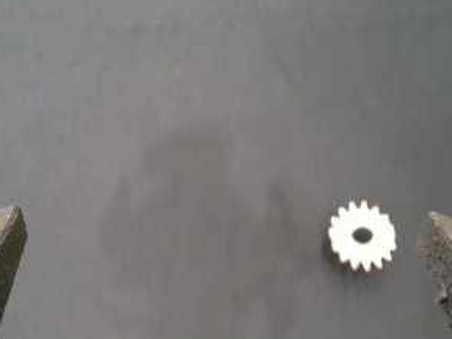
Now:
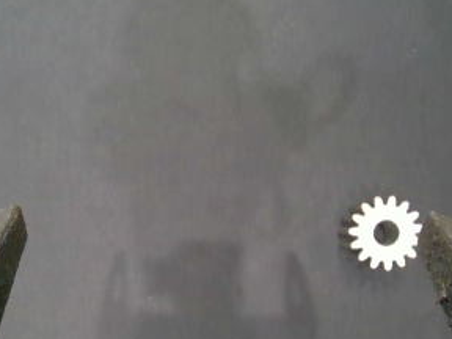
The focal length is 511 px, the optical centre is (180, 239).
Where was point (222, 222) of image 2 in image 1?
[216, 236]
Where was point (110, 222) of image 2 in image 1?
[117, 236]
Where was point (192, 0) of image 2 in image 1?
[191, 63]
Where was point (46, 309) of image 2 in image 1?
[54, 314]
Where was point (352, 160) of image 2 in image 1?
[329, 184]
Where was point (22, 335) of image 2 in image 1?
[30, 338]
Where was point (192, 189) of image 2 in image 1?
[190, 208]
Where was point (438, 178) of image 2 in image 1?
[405, 198]
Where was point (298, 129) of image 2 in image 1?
[281, 159]
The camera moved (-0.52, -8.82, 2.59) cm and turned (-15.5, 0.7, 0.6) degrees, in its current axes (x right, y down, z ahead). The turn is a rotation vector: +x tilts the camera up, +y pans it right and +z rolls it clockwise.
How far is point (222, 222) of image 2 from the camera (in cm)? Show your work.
Same point in image 1: (216, 236)
Lens distortion: small
With the camera's turn undone = (216, 236) rotated by (15.5, -0.7, -0.6) degrees = (210, 94)
Disparity in y = 94 − 222 = -128 px
Pixels from centre = 94 − 239 = -145 px
Depth = (focal length × move down − pixels from centre × move ahead) ÷ disparity = (511 × (-8.82) − (-145) × 2.59) ÷ (-128) = (-4507.02 − (-375.55)) ÷ (-128) = -4131.47 ÷ (-128) = 32.3 cm
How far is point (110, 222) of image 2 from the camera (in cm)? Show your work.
Same point in image 1: (117, 236)
Lens distortion: small
With the camera's turn undone = (117, 236) rotated by (15.5, -0.7, -0.6) degrees = (107, 95)
Disparity in y = 95 − 222 = -127 px
Pixels from centre = 95 − 239 = -144 px
Depth = (focal length × move down − pixels from centre × move ahead) ÷ disparity = (511 × (-8.82) − (-144) × 2.59) ÷ (-127) = (-4507.02 − (-372.96)) ÷ (-127) = -4134.06 ÷ (-127) = 32.6 cm
